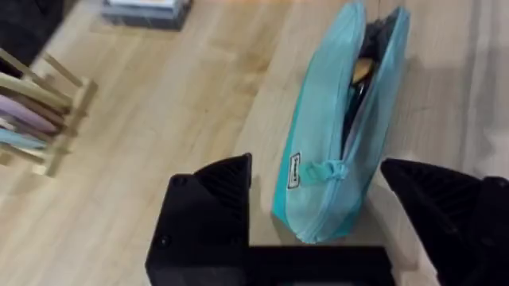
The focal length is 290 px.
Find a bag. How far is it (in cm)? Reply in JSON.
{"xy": [326, 136], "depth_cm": 22.8}
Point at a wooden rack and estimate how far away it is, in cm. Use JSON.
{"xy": [72, 127], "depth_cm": 34.8}
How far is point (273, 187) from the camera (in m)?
0.301
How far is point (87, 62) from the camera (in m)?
0.395
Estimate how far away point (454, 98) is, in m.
0.319
